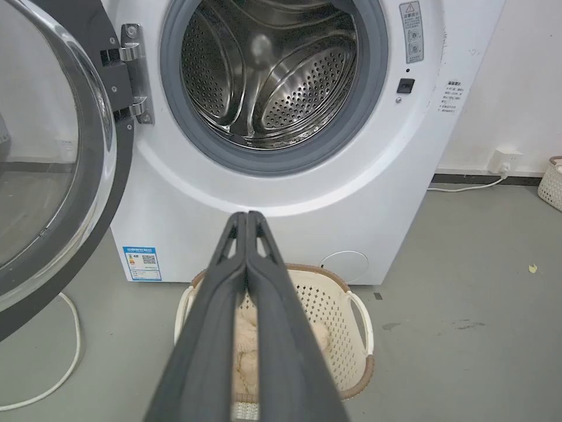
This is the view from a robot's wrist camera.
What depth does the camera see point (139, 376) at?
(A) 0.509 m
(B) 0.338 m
A

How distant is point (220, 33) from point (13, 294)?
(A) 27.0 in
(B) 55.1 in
A

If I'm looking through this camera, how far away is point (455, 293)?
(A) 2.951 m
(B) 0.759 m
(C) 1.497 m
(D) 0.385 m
B

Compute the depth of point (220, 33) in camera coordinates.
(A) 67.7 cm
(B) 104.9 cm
A

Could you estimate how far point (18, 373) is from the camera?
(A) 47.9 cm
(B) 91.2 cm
A

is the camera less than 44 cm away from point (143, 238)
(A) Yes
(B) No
B

